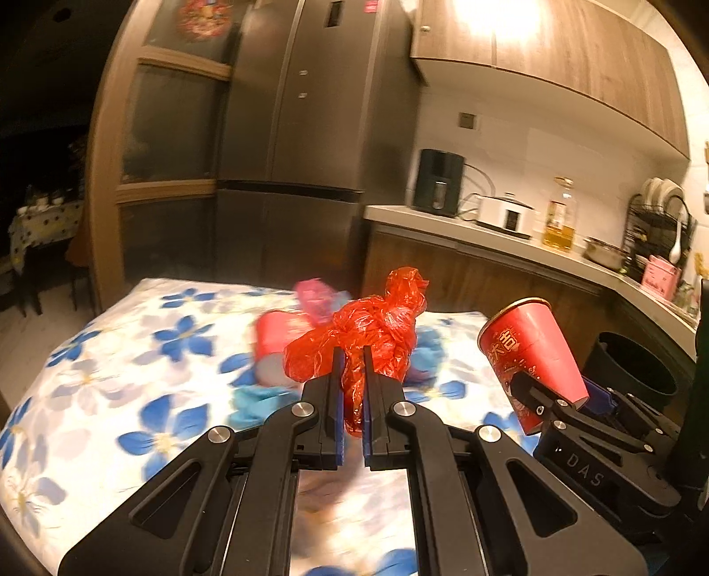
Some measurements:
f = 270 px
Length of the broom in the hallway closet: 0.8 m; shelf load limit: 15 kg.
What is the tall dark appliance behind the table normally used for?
Keeping food cold
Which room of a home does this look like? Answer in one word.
Kitchen
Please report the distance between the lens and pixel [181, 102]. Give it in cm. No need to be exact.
81
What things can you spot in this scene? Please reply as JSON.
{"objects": ["robot grippers", "red plastic bag", "red paper cups", "blue plastic bags", "pink plastic bag", "tablecloth", "refrigerator", "cabinets", "countertop appliances", "bottle of yellow liquid", "plates", "dish rack", "black bin"]}
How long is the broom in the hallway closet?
The broom in the hallway closet is 0.8 m long.
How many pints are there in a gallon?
There are 8 pints in a gallon.
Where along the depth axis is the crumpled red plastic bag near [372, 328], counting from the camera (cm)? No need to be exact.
16
